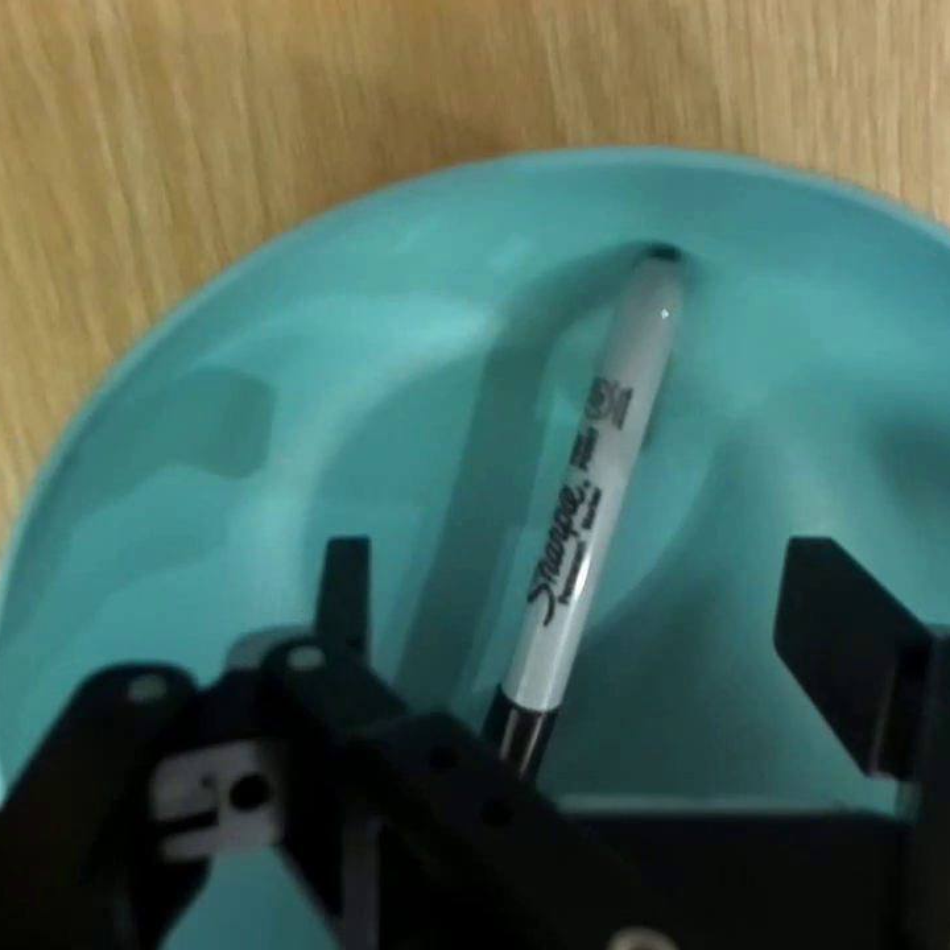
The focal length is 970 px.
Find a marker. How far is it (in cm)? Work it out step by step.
Location: (598, 482)
Opposite edges: (555, 505), (617, 524)
Size in the image = sqrt((617 - 555)^2 + (524 - 505)^2) = 65 px
Real size: about 1.1 cm
Distance = focal length * real size / size in the image = 970 * 1.1 / 65 = 16.4 cm
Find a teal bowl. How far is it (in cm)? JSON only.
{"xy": [915, 396], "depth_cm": 15.3}
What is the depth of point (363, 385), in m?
0.176
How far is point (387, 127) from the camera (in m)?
0.174
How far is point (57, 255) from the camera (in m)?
0.181
